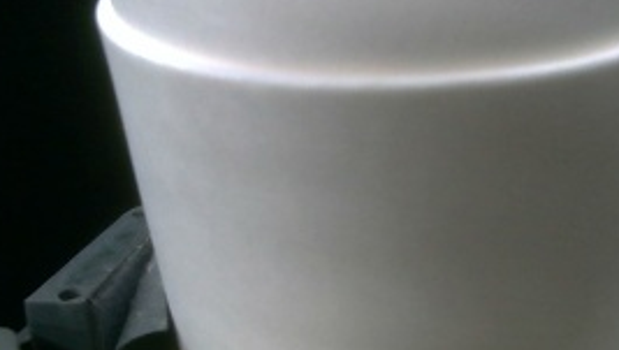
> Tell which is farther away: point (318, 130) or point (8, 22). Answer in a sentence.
Point (8, 22) is the more distant one.
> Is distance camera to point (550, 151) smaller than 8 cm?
Yes
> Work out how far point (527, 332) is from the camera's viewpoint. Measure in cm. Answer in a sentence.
The depth is 4.8 cm.
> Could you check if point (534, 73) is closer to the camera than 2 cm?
No
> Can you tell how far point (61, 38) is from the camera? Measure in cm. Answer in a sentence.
I'd estimate 105.1 cm.
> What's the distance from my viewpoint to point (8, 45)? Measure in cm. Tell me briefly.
Roughly 99.1 cm.
